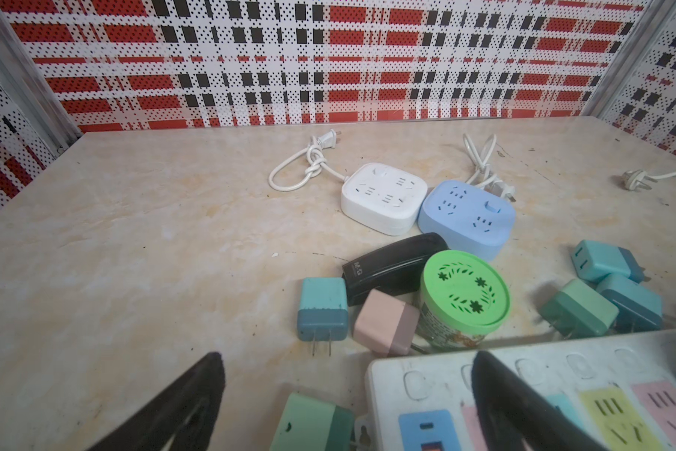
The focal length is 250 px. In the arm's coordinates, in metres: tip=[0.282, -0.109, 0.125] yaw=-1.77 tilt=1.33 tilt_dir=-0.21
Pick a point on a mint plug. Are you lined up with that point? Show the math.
Mint plug: at (313, 426)
Spot straight below the gripper: (338, 435)
Gap right in the picture ~ -0.015 m
Gap up in the picture ~ 0.004 m
Picture right, in the arm's axes = (cos(yaw), sin(yaw)) = (cos(-1.77), sin(-1.77)) = (-0.198, -0.980)
Picture up, in the arm's axes = (-sin(yaw), cos(yaw)) = (0.980, -0.198)
Move = gap right * picture right + gap up * picture up = -0.015 * (-0.198, -0.980) + 0.004 * (0.980, -0.198) = (0.007, 0.014) m
Target = tip + move = (0.282, -0.109) + (0.007, 0.014) = (0.289, -0.095) m
Distance to move = sqrt(0.007**2 + 0.014**2) = 0.016 m
Lined up (within 0.02 m)? 0.016 < 0.02, so yes
